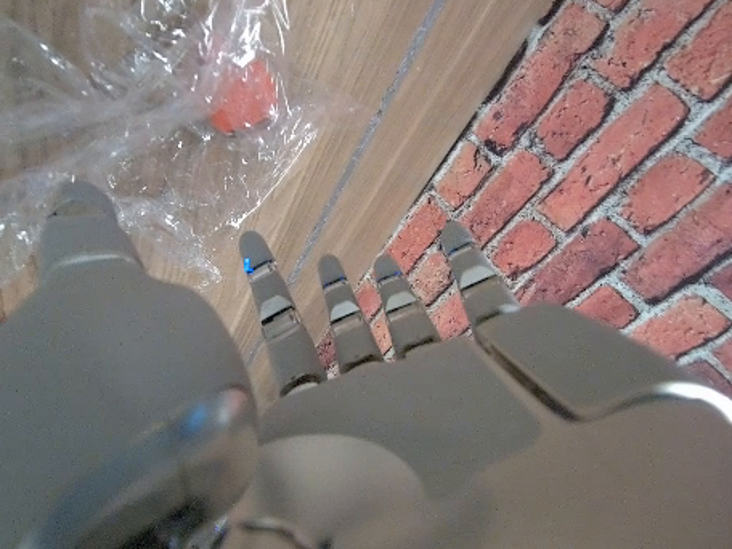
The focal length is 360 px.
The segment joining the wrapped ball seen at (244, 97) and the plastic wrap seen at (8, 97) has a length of 12.3 centimeters.
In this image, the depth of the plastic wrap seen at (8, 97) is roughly 13.6 centimeters.
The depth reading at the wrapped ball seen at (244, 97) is 22.9 centimeters.
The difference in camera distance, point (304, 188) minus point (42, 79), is 21.7 centimeters.
